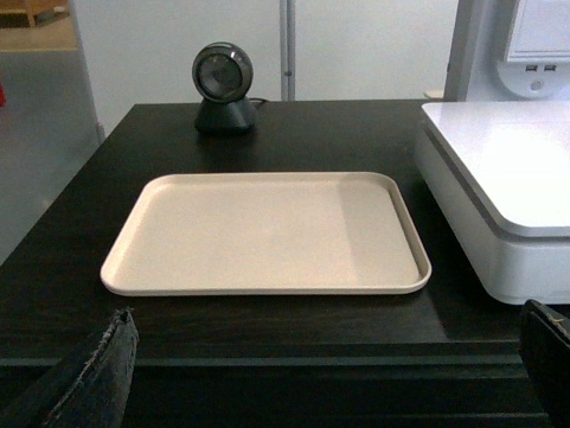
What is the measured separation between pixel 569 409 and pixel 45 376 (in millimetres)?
88

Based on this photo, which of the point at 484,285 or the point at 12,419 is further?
the point at 484,285

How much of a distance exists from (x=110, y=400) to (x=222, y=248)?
41.1cm

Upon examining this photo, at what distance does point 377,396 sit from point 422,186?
0.29 m

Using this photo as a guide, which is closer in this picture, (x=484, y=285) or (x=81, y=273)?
(x=484, y=285)

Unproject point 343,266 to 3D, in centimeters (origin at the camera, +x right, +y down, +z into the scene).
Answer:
(5.5, 4.9, 45.3)

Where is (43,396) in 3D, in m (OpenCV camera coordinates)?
(-0.037, 0.028, 0.073)

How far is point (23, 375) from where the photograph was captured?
1.311ft

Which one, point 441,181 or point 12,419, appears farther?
point 441,181

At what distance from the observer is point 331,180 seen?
0.60 m

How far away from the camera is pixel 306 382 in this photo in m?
0.38

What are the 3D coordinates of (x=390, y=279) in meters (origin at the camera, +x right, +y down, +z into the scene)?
(0.097, 0.059, 0.436)

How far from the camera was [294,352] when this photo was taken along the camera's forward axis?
1.231ft

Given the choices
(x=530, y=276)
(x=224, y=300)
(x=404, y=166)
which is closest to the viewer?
(x=530, y=276)

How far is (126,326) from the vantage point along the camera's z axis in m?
0.09

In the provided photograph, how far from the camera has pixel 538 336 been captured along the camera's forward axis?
0.09 m

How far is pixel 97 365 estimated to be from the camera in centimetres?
8.1

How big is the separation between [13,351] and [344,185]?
1.268ft

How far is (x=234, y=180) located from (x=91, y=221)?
0.18m

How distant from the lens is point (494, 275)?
0.38 m

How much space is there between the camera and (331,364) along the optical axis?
374mm

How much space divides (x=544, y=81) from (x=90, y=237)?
61.2cm

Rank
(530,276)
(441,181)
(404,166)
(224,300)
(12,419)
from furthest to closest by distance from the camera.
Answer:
(404,166)
(441,181)
(224,300)
(530,276)
(12,419)
